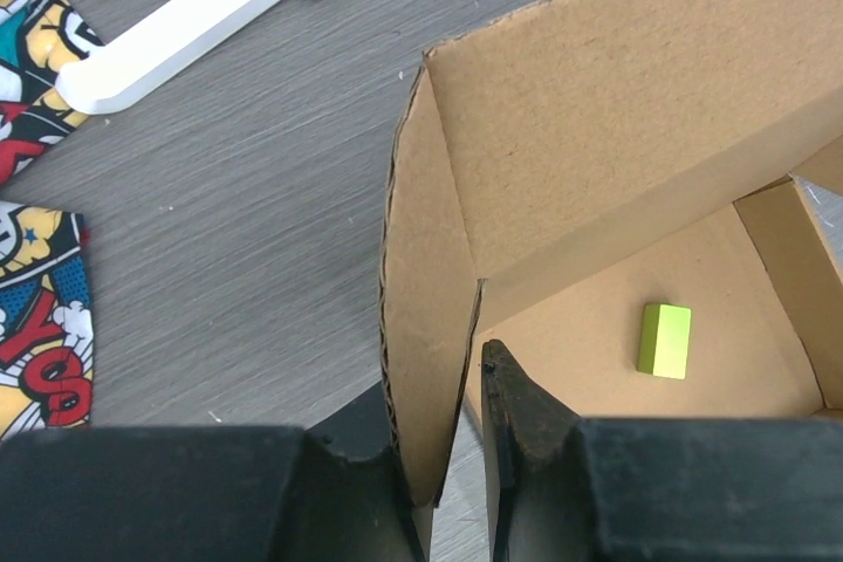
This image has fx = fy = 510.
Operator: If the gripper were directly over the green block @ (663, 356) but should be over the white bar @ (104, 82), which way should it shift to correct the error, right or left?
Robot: Left
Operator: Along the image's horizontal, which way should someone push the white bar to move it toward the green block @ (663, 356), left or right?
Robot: Right
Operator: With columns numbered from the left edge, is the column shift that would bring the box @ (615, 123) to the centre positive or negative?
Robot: Negative
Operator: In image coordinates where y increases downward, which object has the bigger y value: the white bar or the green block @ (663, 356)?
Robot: The green block
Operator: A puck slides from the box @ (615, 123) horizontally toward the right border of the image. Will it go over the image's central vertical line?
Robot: No
